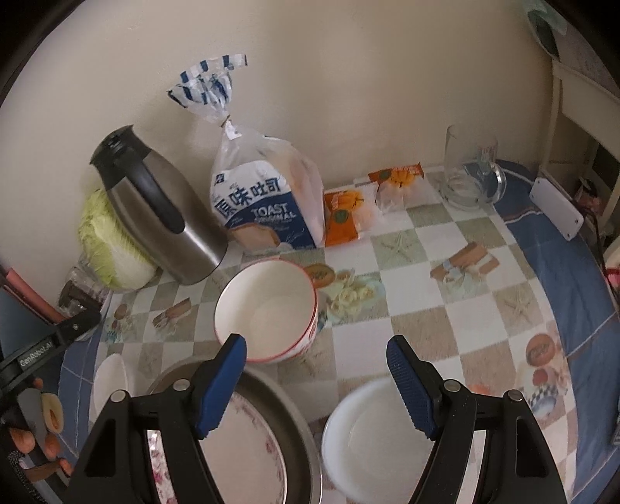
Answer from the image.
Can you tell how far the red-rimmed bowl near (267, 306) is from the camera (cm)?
About 29.5 centimeters.
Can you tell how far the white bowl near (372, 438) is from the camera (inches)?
Around 6.7 inches.
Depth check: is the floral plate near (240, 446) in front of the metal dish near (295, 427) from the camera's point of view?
No
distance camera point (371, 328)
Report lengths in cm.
I'd say 25.2 centimeters.
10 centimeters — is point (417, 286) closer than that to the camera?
No
